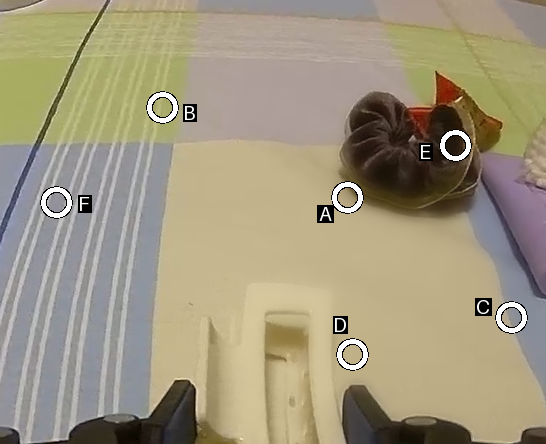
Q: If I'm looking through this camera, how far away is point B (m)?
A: 0.306 metres
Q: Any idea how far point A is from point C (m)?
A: 0.095 metres
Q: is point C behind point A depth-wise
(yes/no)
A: no
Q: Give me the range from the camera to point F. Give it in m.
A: 0.244 metres
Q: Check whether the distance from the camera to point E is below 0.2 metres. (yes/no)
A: no
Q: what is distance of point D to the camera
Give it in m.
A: 0.201 metres
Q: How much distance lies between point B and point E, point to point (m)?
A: 0.159 metres
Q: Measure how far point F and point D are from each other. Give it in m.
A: 0.147 metres
